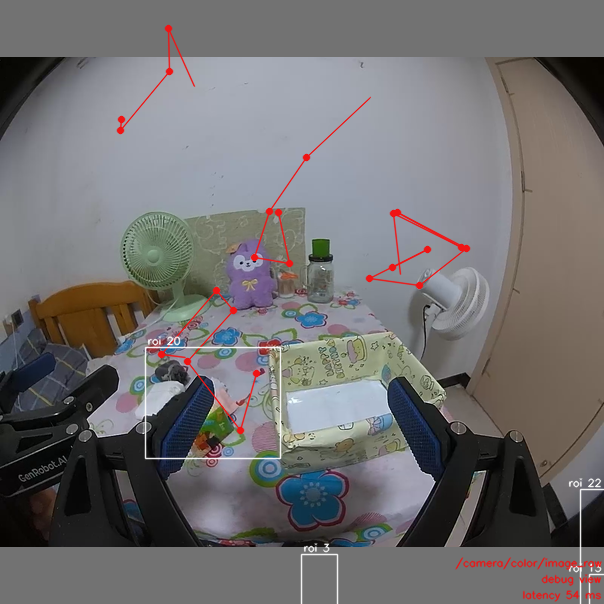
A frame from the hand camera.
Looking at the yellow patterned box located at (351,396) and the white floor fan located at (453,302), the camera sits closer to the yellow patterned box.
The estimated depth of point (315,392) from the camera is 36 cm.
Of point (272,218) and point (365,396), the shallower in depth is point (365,396).
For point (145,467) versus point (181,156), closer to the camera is point (145,467).
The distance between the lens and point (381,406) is 33 cm.
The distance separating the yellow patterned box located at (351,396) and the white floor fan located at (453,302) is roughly 60 cm.
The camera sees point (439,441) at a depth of 6 cm.
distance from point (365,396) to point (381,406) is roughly 3 cm
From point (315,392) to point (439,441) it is 31 cm.
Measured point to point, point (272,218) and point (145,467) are 75 cm apart.
